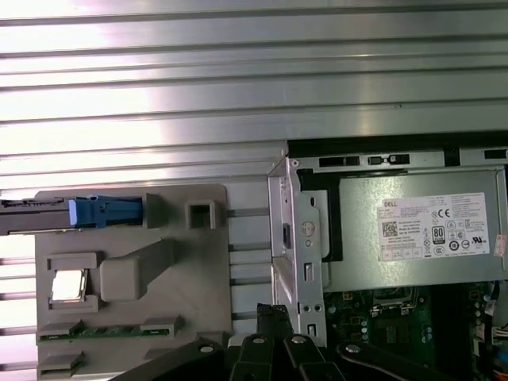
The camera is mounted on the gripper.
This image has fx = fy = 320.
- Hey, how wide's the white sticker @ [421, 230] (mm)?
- I'd say 42 mm.
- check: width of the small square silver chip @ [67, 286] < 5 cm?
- Yep.
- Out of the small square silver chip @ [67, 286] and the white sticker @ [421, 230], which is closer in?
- That would be the white sticker.
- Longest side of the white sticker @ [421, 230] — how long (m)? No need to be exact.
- Estimated 0.08 m.
